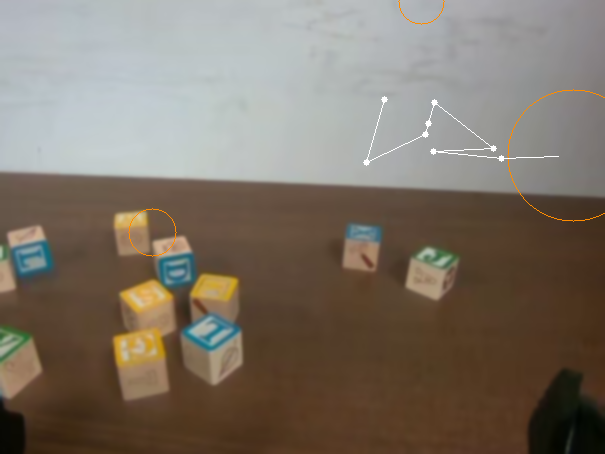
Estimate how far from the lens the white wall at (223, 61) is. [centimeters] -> 56.3
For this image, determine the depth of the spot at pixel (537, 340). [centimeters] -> 39.0
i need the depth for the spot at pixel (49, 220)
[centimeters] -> 51.7
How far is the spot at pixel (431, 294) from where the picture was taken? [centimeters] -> 43.1
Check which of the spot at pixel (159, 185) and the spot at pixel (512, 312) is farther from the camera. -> spot at pixel (159, 185)
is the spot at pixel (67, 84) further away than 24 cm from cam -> Yes.
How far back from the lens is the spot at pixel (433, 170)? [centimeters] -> 62.4
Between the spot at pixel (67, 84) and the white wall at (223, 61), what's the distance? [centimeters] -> 19.3
